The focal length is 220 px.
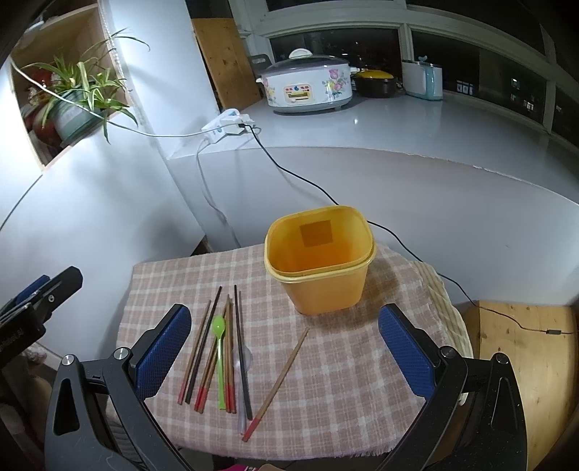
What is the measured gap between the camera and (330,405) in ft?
0.817

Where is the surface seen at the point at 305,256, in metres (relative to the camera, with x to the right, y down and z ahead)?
(0.035, 0.027, 0.379)

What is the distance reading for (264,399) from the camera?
274 mm

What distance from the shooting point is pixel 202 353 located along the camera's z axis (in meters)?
0.341

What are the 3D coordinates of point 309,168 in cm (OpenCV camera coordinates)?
(4.8, -14.0, 42.0)

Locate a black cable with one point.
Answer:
(300, 178)

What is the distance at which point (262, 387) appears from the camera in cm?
28.7

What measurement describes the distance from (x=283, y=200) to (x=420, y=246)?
33.7 centimetres

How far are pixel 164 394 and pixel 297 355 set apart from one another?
0.851 ft

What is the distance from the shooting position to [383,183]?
377 millimetres

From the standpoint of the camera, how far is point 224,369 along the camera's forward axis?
313 millimetres

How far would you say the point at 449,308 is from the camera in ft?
0.936

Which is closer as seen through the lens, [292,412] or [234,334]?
[292,412]

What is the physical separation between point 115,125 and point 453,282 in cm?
89.5

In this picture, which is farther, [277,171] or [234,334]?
[277,171]

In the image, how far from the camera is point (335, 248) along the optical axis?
37.3 cm

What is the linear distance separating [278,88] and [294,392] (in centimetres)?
66.2

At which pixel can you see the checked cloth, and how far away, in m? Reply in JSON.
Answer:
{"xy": [344, 380], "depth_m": 0.272}

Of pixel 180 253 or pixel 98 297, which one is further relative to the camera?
pixel 180 253
